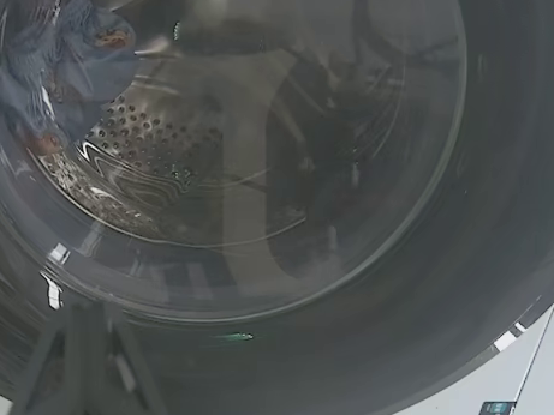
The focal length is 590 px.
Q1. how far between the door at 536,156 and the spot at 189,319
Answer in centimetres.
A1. About 21.4 centimetres.

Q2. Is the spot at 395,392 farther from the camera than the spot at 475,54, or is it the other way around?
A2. The spot at 395,392 is the farther one.

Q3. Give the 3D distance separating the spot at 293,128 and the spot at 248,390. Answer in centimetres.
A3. Around 17.3 centimetres.

